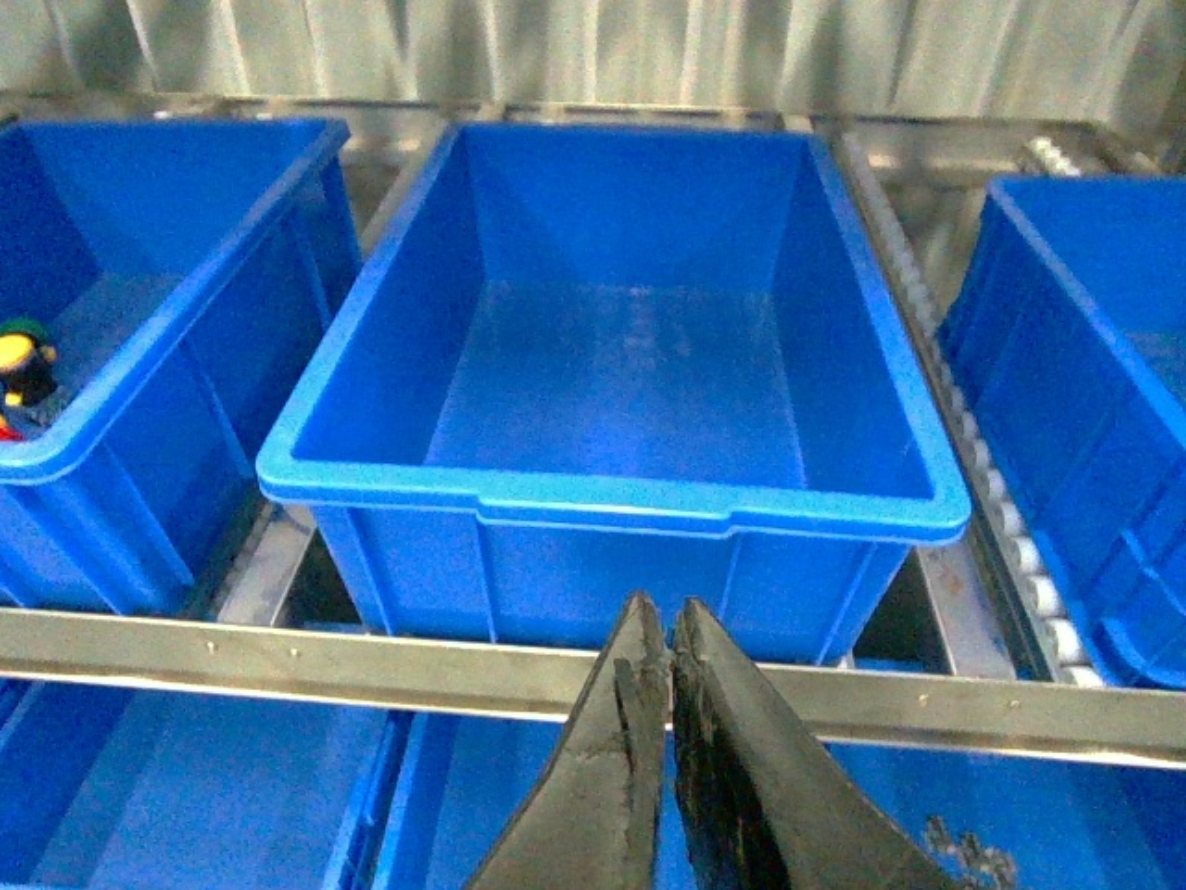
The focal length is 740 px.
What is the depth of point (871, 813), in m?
0.07
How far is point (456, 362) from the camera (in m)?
0.70
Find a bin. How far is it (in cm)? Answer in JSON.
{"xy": [616, 369], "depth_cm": 70.1}
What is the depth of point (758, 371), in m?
0.70
